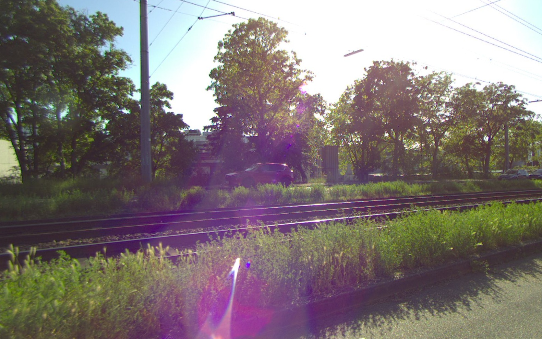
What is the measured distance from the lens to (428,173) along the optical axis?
128 ft

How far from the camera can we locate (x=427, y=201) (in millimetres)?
13378

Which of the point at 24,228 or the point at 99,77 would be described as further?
the point at 99,77

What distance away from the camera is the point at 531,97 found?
1339 inches

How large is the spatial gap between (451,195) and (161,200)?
14.1 metres

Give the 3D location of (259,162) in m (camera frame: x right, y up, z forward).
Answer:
(-1.20, 0.72, 34.68)

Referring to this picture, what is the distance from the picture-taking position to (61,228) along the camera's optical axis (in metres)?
8.19

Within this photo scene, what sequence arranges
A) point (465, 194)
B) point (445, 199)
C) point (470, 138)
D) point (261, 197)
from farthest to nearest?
point (470, 138)
point (465, 194)
point (445, 199)
point (261, 197)

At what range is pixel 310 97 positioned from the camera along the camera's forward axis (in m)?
43.5

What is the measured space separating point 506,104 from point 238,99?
3806 cm

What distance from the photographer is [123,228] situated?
334 inches

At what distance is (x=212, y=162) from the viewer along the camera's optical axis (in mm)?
62786

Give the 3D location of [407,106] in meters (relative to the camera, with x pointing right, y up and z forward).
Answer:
(17.50, 7.79, 42.50)

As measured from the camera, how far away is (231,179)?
65.9 feet

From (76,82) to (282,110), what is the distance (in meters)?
13.8

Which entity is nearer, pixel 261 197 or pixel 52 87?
pixel 261 197

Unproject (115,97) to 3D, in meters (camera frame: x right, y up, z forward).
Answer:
(-9.96, 4.39, 21.83)

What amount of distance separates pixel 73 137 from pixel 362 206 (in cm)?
1872

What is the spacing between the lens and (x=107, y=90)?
21777mm

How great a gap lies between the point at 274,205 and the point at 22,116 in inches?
781

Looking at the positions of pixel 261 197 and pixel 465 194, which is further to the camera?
pixel 465 194

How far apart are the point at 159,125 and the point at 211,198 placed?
14.9m

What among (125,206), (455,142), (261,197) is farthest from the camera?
(455,142)
